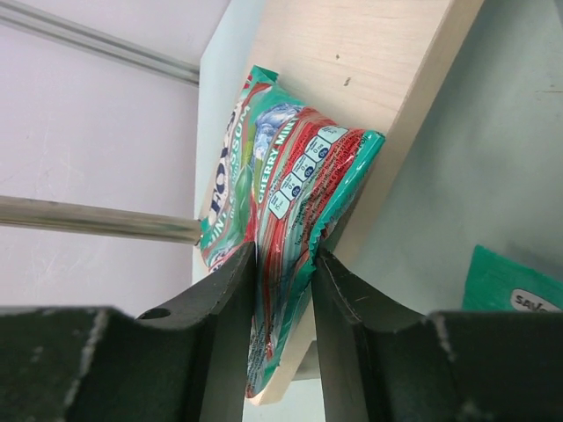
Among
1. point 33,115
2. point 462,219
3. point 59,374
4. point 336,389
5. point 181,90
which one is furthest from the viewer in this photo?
point 181,90

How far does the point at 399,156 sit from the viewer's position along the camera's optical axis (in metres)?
0.154

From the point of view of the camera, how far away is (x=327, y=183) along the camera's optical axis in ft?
0.424

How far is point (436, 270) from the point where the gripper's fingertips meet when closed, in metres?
0.090

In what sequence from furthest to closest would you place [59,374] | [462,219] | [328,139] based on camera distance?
[462,219], [328,139], [59,374]

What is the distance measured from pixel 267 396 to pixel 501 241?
0.493 ft

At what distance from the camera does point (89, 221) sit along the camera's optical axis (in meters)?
0.284

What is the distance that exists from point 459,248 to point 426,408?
0.516 feet

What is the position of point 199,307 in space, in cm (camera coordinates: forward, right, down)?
(8.2, -2.0, 2.2)

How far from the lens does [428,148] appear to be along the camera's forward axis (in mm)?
199

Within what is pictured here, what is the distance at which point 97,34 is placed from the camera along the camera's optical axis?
1.997 ft

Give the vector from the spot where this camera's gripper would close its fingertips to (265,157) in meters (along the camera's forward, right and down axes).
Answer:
(0.009, -0.008, -0.042)

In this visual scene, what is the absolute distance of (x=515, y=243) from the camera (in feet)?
0.499

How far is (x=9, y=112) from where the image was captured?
0.526m

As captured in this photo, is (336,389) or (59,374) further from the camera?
(336,389)

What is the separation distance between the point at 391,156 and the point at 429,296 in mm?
84

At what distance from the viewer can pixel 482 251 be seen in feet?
0.460

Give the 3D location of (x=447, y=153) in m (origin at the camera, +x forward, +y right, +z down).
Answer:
(0.188, 0.089, -0.033)

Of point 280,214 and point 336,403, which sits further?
point 280,214

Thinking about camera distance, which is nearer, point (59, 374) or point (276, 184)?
point (59, 374)

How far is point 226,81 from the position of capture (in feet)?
1.745

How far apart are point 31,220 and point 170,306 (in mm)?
250

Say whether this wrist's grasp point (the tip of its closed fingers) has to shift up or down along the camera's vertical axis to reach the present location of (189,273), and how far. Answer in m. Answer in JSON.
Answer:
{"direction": "down", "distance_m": 0.088}

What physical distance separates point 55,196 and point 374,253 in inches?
20.21

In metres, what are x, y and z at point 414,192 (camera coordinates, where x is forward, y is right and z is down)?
(0.203, 0.077, -0.012)

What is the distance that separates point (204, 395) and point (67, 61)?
0.711m

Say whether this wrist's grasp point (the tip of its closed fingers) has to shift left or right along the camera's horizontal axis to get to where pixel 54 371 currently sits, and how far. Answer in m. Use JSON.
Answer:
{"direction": "left", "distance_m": 0.020}
